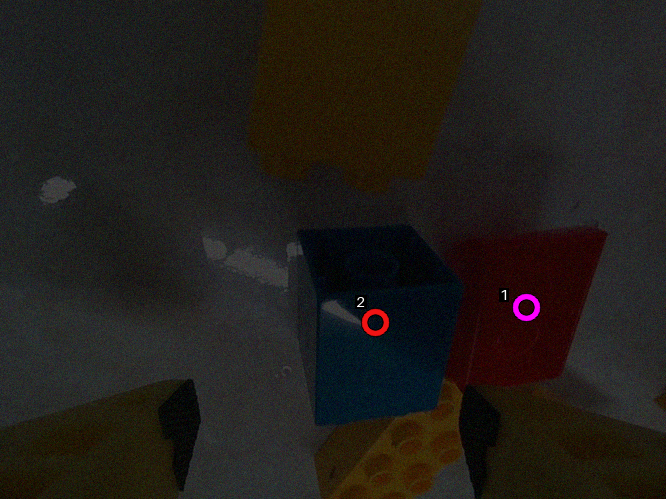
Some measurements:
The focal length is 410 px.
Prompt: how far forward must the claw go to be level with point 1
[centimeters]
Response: 2.0 cm.

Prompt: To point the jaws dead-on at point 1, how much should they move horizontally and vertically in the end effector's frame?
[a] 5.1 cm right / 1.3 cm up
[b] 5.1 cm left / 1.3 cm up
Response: [a] 5.1 cm right / 1.3 cm up

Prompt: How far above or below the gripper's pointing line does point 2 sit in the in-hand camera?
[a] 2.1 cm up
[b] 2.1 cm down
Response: [a] 2.1 cm up

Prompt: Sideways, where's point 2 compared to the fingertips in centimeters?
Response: 0.9 cm right.

